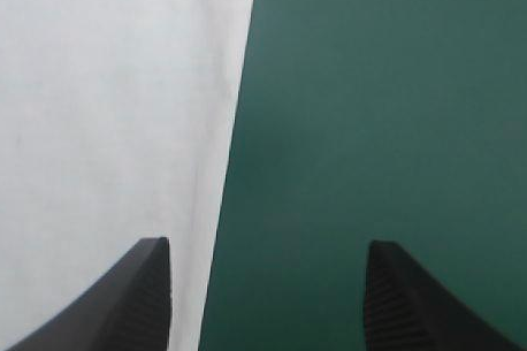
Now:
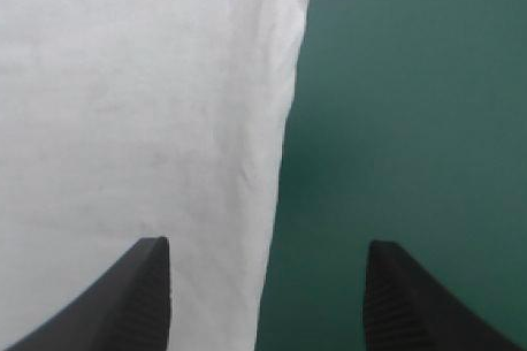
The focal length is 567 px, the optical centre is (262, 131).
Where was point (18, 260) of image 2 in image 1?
out of view
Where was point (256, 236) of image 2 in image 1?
out of view
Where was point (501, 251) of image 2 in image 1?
out of view
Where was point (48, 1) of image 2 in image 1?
out of view
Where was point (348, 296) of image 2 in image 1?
out of view
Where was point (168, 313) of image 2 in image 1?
on the gripper
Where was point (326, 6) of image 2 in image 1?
out of view
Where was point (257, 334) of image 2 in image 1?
out of view
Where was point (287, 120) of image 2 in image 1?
out of view
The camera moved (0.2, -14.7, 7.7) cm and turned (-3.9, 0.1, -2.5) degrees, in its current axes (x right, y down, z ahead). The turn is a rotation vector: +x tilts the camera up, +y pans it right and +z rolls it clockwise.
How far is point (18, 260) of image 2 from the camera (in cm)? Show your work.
Same point in image 1: out of view, so can't triangulate
Estimated depth ≈ 16.6 cm
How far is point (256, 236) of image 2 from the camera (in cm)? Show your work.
Same point in image 1: out of view, so can't triangulate
Estimated depth ≈ 17.2 cm
